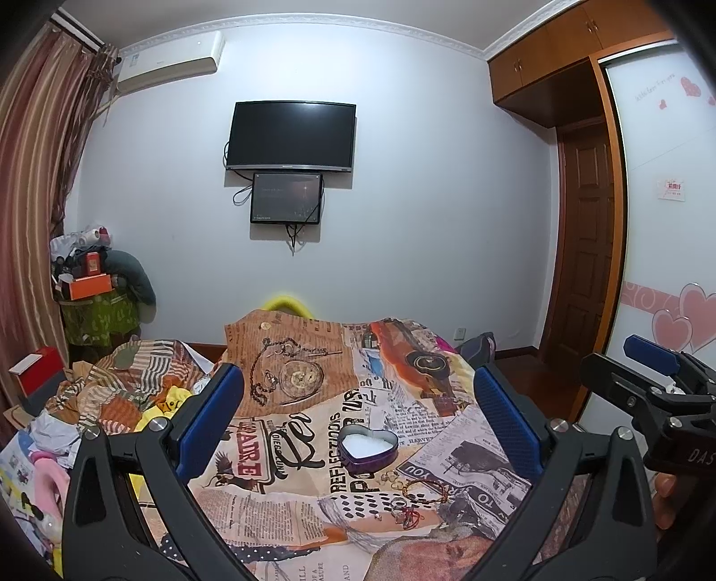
### distance from the point at (270, 354) to the point at (265, 166)? Give it in centimeters. Tell me briefly.
The Euclidean distance from the point at (270, 354) to the point at (265, 166) measures 109 cm.

### How far is the point at (541, 98) away from the point at (474, 136)? Give it in centimeters. Tell me briefly.
As the crow flies, the point at (541, 98) to the point at (474, 136) is 63 cm.

### Estimate how far from the lens the point at (352, 307) is. Give it in centimeters. Tell me briefly.
Looking through the camera, the point at (352, 307) is about 170 cm away.

### How far is the point at (352, 307) away from the point at (533, 355)? Give it in centimeters. Tell me briefly.
distance from the point at (352, 307) to the point at (533, 355) is roughly 171 cm

### Does the gap between the lens and the point at (270, 354) exceed 160 cm?
no

### depth from camera for the point at (265, 166)
Give it in centimeters. Tell me briefly.
The z-distance from the camera to the point at (265, 166) is 137 cm.

